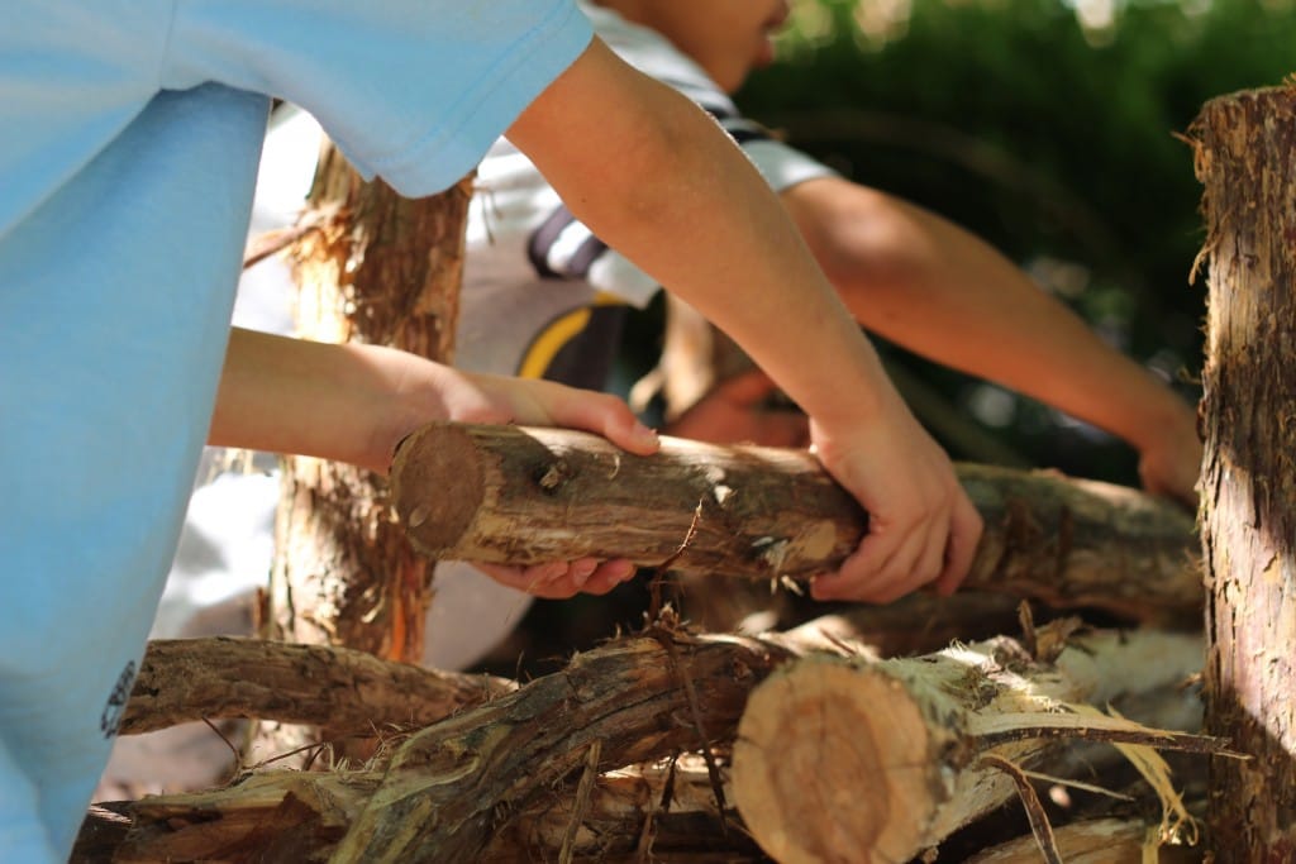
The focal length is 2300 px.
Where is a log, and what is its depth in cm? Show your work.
Position in the image: (773, 515)
Endpoints: (391, 476), (1195, 553)
Span in the image = sqrt((1195 - 391)^2 + (553 - 476)^2) = 808 px
Actual span ≈ 48.0 cm
Distance = focal length * actual span / span in the image = 2300 * 48.0 / 808 = 136.6 cm
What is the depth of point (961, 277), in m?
1.73
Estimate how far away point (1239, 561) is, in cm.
127.1
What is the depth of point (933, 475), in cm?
145.1
